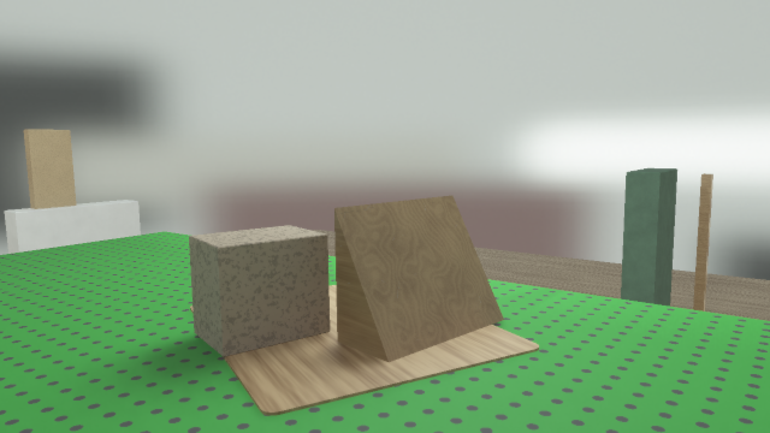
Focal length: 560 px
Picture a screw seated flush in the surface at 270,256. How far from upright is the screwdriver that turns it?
90 deg
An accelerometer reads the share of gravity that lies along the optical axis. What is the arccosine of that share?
83 deg
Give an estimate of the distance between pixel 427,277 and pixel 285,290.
12.1 cm
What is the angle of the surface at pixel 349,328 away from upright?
0 deg
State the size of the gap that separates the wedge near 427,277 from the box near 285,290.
2.3 cm
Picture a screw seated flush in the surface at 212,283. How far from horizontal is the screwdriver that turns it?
0 deg
